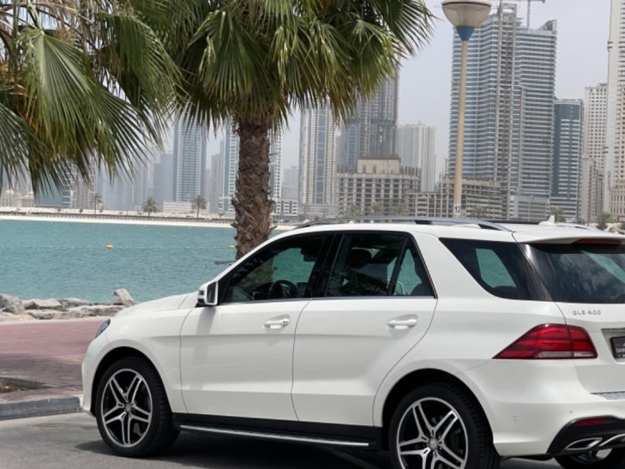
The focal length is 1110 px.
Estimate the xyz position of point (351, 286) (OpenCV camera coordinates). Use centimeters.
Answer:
(25, 34, 712)

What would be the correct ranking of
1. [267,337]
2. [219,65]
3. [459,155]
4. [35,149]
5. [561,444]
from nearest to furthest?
[561,444], [267,337], [35,149], [219,65], [459,155]

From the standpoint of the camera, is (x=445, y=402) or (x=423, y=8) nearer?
(x=445, y=402)

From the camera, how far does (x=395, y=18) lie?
1461 centimetres

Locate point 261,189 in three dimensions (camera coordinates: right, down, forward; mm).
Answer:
(-672, -585, 14630)

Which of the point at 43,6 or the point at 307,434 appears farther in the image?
the point at 43,6

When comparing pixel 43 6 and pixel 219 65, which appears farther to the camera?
pixel 219 65

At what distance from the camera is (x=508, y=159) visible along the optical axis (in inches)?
2645

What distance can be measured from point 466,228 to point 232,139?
9596mm

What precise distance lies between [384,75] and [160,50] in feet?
13.0

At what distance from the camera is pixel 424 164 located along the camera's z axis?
5568 cm

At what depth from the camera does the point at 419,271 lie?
268 inches

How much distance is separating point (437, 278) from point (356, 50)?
25.8ft

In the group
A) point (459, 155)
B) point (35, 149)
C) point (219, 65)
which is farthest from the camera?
point (459, 155)

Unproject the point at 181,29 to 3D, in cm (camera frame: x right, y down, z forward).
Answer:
(-159, -249, 1361)

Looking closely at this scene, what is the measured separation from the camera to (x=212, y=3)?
45.8 feet

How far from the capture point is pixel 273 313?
24.1 ft

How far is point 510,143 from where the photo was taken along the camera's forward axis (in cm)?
7004

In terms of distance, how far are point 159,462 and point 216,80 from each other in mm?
6567

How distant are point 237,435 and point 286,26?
6.65 metres

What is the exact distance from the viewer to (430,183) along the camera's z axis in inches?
1988

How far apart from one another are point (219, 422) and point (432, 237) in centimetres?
200

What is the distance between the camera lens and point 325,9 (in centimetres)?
1451
